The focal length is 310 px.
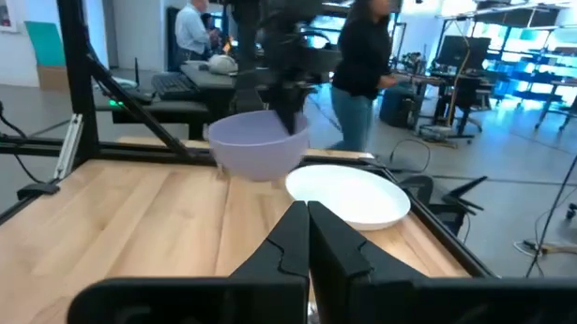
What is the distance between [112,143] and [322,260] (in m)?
0.828

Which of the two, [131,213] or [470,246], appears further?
[470,246]

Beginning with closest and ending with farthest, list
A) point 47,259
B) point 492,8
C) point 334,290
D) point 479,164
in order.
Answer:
point 334,290
point 47,259
point 479,164
point 492,8

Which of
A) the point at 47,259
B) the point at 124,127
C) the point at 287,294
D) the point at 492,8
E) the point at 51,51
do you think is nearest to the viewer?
the point at 287,294

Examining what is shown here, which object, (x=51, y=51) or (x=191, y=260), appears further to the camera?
(x=51, y=51)

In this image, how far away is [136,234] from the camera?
468 mm

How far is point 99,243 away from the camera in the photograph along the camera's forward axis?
0.438 m

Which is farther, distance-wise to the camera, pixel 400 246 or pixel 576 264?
pixel 576 264

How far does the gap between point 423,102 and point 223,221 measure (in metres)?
5.428

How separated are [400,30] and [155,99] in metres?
5.329

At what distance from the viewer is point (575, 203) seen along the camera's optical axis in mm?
2990

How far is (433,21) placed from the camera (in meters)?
5.180

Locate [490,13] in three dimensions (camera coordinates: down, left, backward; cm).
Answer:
(-247.8, -335.9, -507.0)

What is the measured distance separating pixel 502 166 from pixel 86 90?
4.552 metres

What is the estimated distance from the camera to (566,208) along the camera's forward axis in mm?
2941

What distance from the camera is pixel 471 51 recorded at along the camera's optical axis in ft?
14.592

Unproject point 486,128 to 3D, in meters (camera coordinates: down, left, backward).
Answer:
(-0.610, -3.624, -5.590)

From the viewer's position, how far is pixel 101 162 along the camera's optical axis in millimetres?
695

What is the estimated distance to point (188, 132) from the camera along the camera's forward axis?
1.053m

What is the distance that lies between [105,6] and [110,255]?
607.2 centimetres

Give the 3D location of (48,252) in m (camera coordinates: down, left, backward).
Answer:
(0.126, 0.333, -0.409)

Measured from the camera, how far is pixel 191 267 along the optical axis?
41.8 centimetres

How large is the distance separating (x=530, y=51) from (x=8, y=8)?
8.206 m
